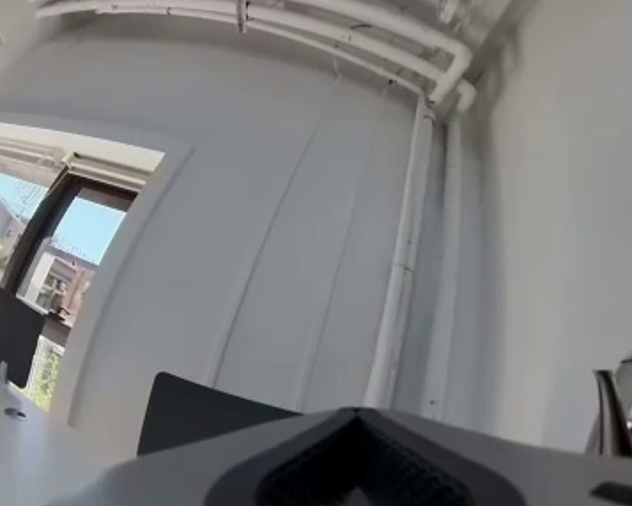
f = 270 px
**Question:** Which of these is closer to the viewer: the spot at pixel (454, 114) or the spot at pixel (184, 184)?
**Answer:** the spot at pixel (184, 184)

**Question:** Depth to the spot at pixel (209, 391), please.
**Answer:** 563 mm

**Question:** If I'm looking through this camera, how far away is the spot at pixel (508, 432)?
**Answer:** 644 mm

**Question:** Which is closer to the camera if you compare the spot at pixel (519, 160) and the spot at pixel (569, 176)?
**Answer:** the spot at pixel (569, 176)

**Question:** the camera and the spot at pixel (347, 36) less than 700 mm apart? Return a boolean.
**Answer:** false

